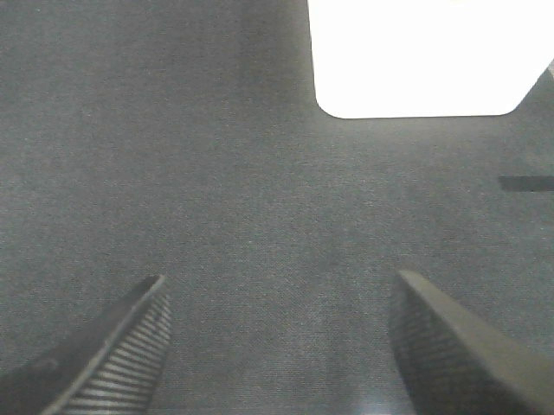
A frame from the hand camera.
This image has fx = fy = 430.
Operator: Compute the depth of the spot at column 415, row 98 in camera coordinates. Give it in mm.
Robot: 433 millimetres
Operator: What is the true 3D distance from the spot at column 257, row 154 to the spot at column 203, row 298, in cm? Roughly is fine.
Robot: 16 centimetres
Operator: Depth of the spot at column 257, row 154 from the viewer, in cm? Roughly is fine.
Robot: 44 centimetres
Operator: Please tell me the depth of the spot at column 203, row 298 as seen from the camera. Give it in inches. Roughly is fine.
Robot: 14 inches
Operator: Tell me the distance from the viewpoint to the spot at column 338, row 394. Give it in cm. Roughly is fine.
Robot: 32 centimetres
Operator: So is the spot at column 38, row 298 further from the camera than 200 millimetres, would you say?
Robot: yes
